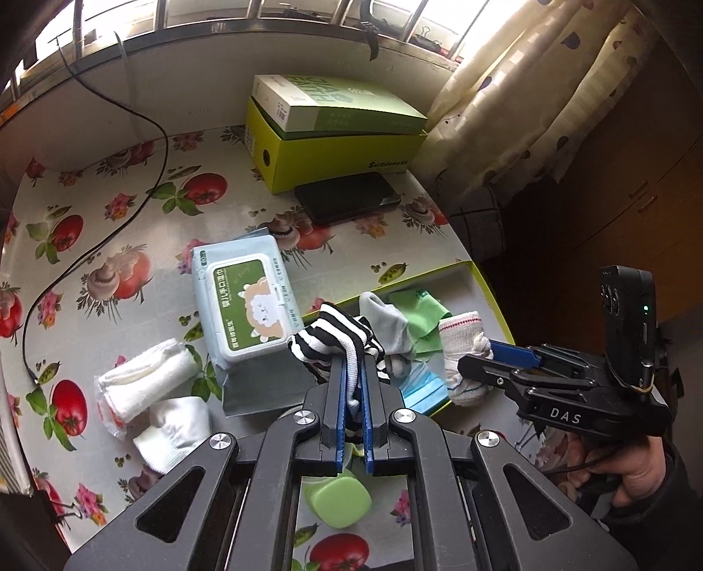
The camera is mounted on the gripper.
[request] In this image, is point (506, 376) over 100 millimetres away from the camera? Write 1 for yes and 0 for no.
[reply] 1
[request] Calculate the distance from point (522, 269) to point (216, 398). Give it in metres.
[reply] The actual distance between point (522, 269) and point (216, 398) is close to 1.044 metres.
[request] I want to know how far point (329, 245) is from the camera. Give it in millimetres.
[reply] The z-distance from the camera to point (329, 245) is 355 millimetres.
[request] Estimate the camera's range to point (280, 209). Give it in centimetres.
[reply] Along the camera's viewing axis, point (280, 209) is 35.5 centimetres out.
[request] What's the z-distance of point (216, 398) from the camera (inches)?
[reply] The z-distance from the camera to point (216, 398) is 9.3 inches.
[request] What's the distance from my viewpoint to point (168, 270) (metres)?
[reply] The estimated depth of point (168, 270) from the camera is 0.269 metres.
